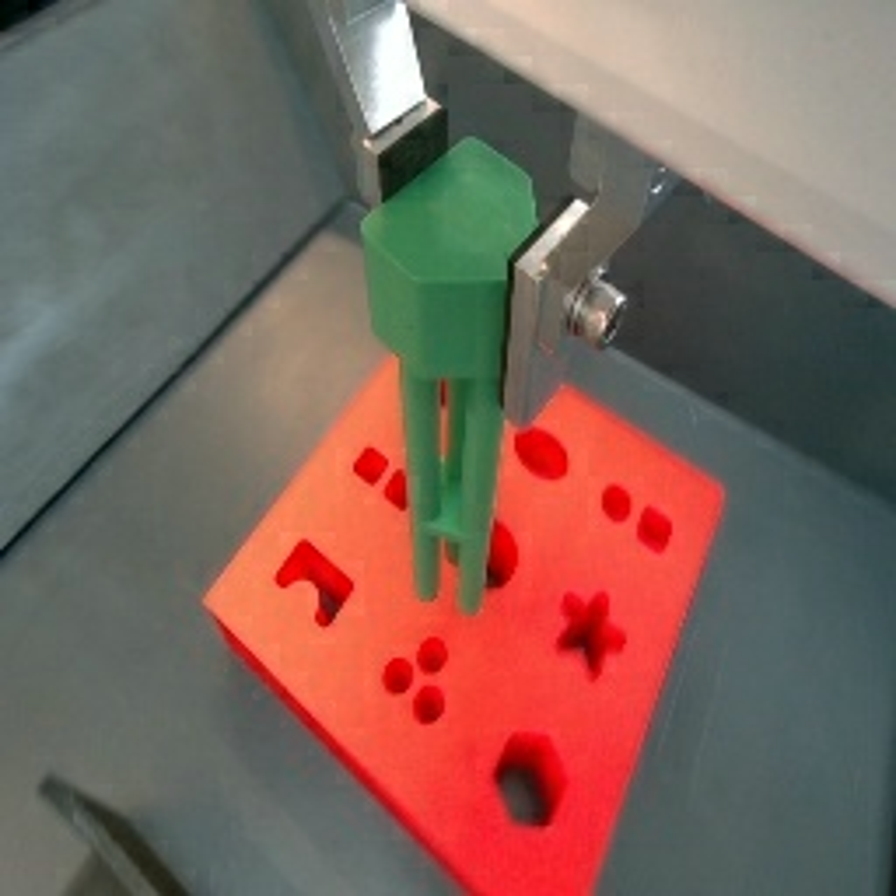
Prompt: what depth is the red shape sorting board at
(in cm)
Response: Maybe 28 cm.

